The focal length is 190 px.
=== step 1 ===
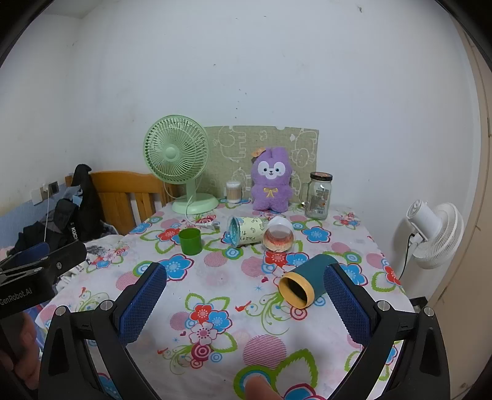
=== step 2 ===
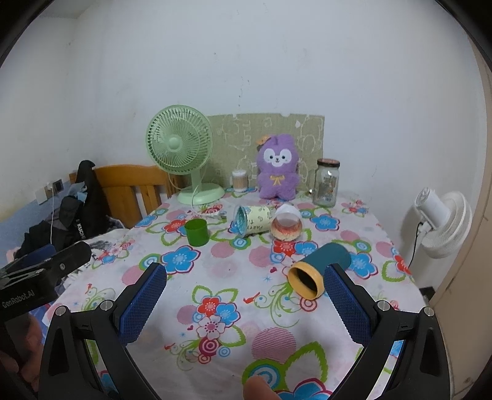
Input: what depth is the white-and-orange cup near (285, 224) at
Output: 42 cm.
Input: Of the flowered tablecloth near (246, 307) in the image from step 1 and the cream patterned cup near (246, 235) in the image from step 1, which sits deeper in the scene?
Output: The cream patterned cup.
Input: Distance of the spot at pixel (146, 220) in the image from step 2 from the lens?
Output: 53 cm.
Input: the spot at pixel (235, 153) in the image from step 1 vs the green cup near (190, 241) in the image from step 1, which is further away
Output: The spot at pixel (235, 153) in the image from step 1.
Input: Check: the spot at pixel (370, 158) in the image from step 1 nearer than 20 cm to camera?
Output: No.
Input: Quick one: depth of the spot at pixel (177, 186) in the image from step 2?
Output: 75 cm.
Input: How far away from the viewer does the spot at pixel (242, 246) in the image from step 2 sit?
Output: 41 cm.
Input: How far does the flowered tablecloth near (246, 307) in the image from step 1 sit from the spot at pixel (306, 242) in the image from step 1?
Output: 25 cm.
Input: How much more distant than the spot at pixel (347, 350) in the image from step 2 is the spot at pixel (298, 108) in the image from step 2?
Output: 40 cm.
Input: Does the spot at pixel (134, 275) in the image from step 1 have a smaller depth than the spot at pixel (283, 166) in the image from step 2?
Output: Yes.
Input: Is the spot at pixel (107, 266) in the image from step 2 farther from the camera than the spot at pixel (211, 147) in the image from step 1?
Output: No.
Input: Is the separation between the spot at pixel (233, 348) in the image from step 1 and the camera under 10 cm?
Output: No.
